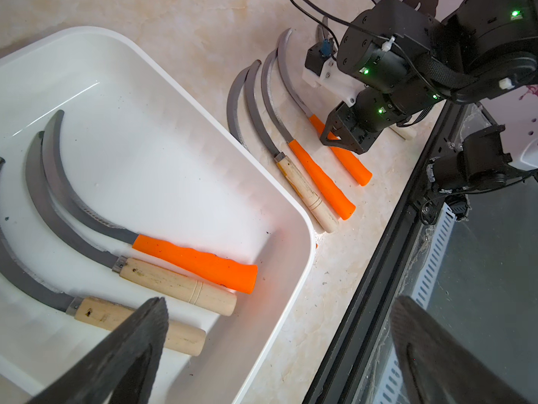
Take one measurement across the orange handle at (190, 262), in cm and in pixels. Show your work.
Physical size ≈ 14.4 cm
Opposite edges: (132, 247), (255, 280)
Size in the image = sqrt((255 - 132)^2 + (280 - 247)^2) = 127 px
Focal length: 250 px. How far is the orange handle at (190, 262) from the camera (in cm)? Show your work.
Distance from the camera = focal length * physical size / size in the image = 250 * 14.4 / 127 = 28.3 cm
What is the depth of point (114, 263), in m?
0.268
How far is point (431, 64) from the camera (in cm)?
22.7
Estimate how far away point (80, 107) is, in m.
0.298
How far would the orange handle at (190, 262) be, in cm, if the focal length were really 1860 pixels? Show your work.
Distance from the camera = focal length * physical size / size in the image = 1860 * 14.4 / 127 = 210.9 cm
